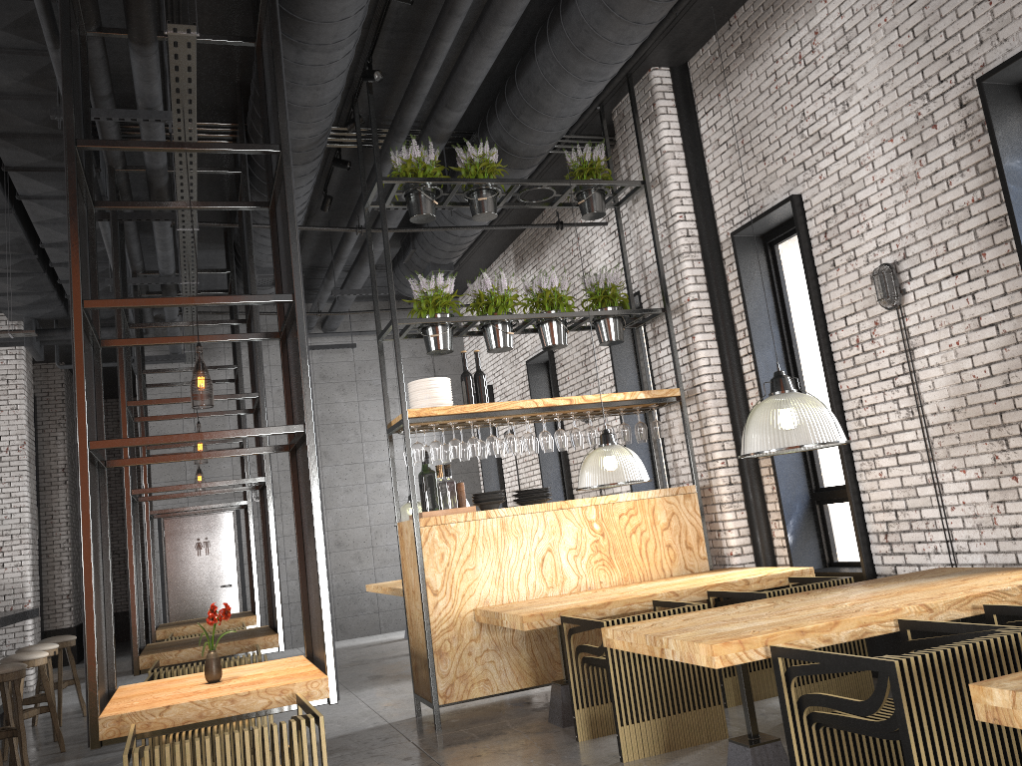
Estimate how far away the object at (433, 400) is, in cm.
679.9
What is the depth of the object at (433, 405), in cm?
679.0
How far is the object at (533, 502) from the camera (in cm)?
687.4
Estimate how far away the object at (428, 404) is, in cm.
679.2
